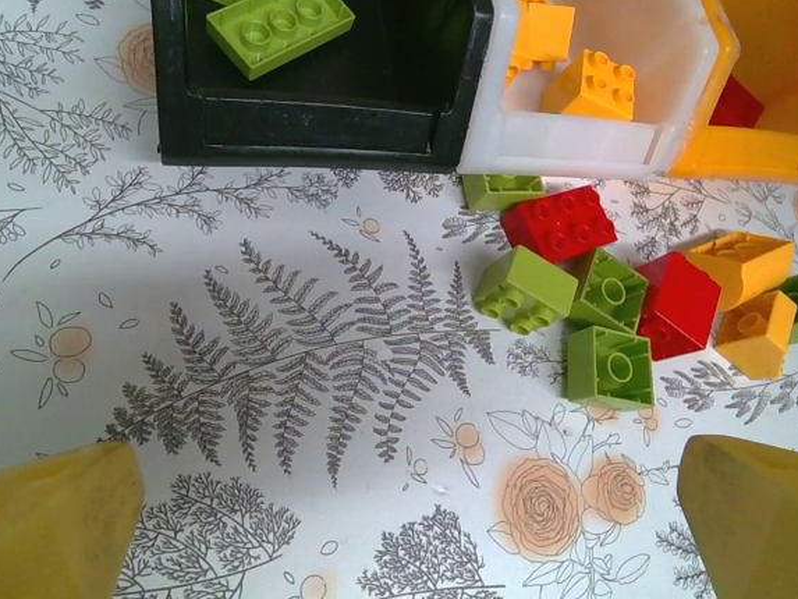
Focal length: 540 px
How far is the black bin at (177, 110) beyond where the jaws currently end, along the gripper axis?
roughly 12.2 cm
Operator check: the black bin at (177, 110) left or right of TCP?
left
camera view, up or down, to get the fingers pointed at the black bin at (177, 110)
up
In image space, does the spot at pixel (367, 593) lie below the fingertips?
yes
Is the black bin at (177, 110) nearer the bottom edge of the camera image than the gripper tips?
no
